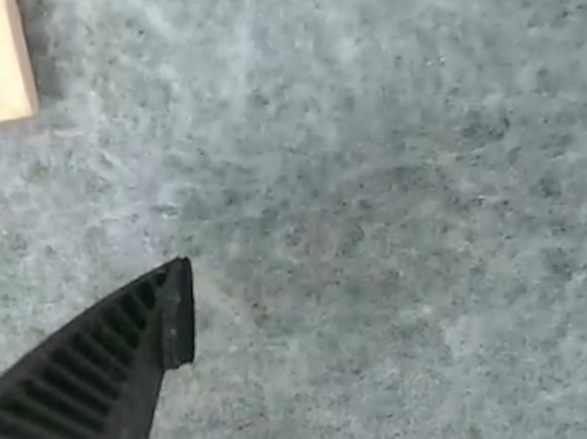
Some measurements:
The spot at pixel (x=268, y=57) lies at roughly 137 mm from the camera.
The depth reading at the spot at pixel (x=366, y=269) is 153 mm.
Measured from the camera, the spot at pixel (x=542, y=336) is 165 mm away.
